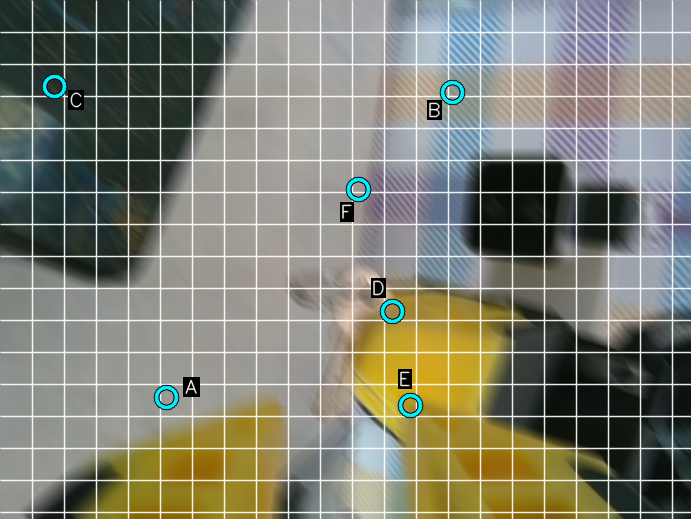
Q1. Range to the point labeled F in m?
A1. 0.620

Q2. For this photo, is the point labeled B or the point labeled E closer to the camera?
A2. point labeled E

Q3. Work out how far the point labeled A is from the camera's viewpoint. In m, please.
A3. 0.305

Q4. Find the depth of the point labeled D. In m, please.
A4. 0.118

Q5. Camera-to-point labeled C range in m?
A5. 0.124

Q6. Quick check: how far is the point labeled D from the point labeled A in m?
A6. 0.248

